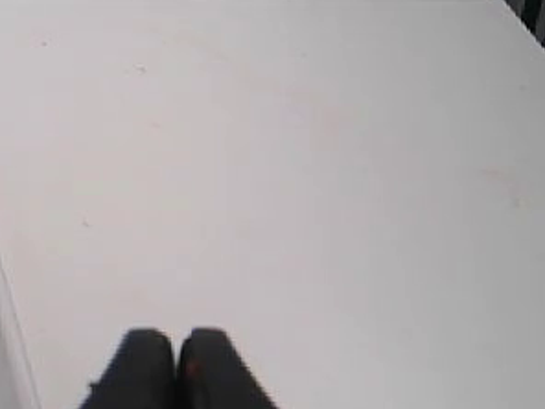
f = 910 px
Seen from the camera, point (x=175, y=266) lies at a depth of 424 millimetres.
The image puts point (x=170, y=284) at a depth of 413 millimetres.
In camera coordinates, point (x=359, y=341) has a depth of 398 millimetres.
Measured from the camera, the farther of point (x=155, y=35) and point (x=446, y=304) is point (x=155, y=35).
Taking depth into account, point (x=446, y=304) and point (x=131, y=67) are 268 millimetres apart.
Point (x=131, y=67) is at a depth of 582 millimetres.
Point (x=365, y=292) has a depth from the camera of 424 millimetres.
